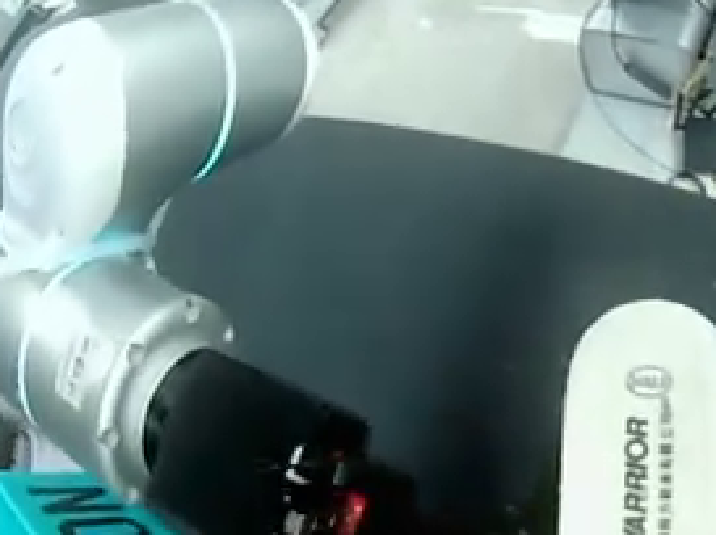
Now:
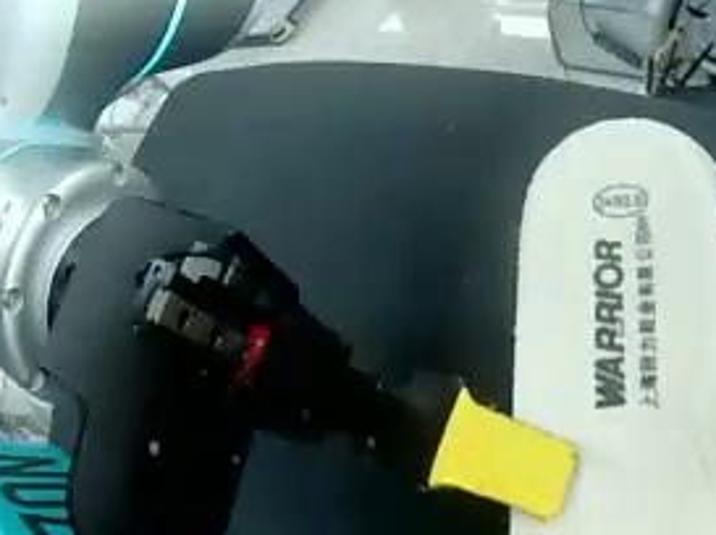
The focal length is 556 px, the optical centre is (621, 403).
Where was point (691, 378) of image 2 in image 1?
[697, 531]
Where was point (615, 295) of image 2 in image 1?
[641, 466]
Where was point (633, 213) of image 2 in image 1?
[658, 394]
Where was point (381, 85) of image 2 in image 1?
[422, 155]
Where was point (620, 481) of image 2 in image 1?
out of view
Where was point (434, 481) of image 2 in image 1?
out of view
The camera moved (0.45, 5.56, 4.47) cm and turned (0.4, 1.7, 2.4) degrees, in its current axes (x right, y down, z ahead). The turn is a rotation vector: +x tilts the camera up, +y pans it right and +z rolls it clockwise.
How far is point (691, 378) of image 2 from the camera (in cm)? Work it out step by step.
Match in image 1: (697, 531)
Lens distortion: small
With the camera's turn undone = (697, 531) rotated by (-0.4, -1.7, -2.4) degrees = (686, 532)
Disparity in y = 532 - 378 = 154 px
Pixels from centre = 532 - 403 = 129 px
Depth = (focal length · move down - pixels from centre · move ahead) / disparity = (556 · 5.56 - 129 · 4.47) / 154 = (3091.36 - 576.63) / 154 = 2514.73 / 154 = 16.3 cm
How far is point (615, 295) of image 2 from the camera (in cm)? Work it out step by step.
Match in image 1: (641, 466)
Lens distortion: small
With the camera's turn undone = (641, 466) rotated by (-0.4, -1.7, -2.4) degrees = (627, 469)
Disparity in y = 469 - 295 = 174 px
Pixels from centre = 469 - 403 = 66 px
Depth = (focal length · move down - pixels from centre · move ahead) / disparity = (556 · 5.56 - 66 · 4.47) / 174 = (3091.36 - 295.02) / 174 = 2796.34 / 174 = 16.1 cm
